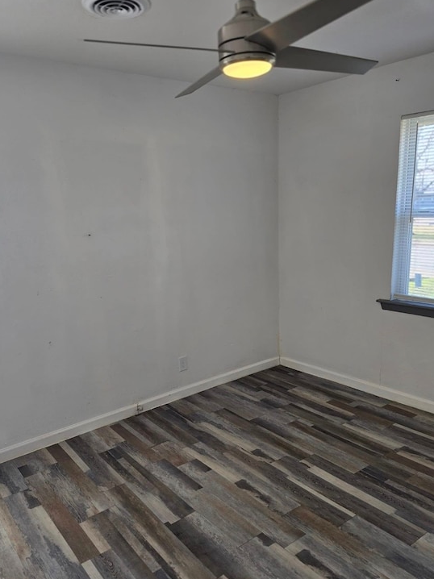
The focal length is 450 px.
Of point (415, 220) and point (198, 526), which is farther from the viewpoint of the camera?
point (415, 220)

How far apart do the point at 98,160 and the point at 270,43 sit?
1.85 m

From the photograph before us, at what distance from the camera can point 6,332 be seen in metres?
2.85

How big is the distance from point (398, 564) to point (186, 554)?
945 mm

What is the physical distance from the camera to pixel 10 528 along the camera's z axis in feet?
7.43

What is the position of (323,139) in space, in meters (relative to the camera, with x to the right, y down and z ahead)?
(0.88, -1.24, 3.83)

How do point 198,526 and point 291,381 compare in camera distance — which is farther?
point 291,381

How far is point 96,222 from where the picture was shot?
3.15 meters

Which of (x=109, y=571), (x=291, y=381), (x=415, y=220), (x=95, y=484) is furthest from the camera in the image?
(x=291, y=381)

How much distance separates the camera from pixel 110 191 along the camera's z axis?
320 centimetres

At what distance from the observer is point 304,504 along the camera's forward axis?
238cm

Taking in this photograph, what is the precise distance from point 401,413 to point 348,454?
0.76 meters

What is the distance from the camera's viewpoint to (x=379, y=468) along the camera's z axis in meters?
2.69

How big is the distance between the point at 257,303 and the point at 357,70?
254 centimetres

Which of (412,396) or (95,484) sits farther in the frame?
(412,396)

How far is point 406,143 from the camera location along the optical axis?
3.31 meters

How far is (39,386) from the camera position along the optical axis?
3.01m

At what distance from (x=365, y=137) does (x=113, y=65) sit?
1899 millimetres

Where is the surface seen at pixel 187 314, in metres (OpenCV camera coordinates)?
(-0.24, 0.21, 3.74)

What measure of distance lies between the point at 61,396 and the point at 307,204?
256 centimetres

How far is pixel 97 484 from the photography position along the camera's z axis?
2606 mm

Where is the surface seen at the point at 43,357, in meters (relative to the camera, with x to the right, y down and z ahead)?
(-1.16, 0.46, 3.01)

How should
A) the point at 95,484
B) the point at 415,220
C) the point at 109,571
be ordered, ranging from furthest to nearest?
the point at 415,220 → the point at 95,484 → the point at 109,571
